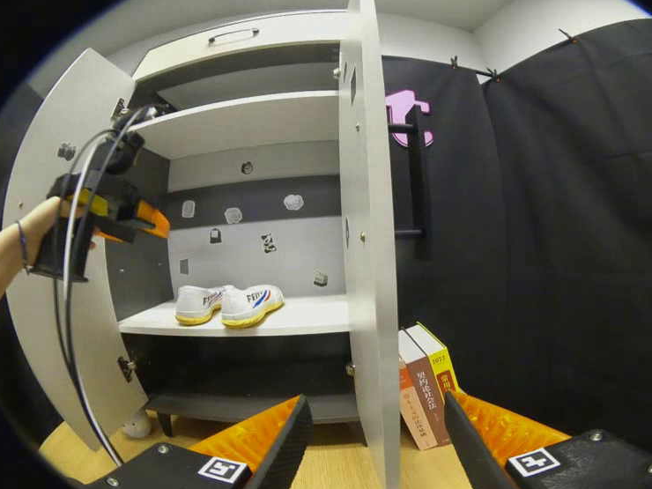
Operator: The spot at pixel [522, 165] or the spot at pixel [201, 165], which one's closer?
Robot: spot at pixel [201, 165]
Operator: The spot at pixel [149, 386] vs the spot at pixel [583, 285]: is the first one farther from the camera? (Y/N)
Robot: N
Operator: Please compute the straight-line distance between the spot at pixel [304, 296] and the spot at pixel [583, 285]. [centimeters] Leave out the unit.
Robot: 84.5
